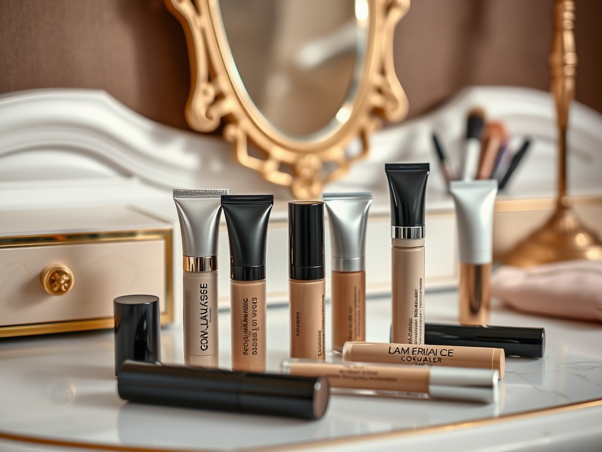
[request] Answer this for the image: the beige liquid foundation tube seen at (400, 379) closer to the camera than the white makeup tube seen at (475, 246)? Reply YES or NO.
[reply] YES
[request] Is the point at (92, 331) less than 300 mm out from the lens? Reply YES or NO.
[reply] NO
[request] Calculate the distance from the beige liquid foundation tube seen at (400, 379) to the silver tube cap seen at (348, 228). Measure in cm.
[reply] Approx. 11 cm
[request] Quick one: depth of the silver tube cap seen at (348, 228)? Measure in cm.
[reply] Approx. 56 cm
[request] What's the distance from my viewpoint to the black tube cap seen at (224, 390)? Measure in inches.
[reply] Approx. 18 in
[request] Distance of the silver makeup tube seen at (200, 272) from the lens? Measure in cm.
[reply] Approx. 52 cm
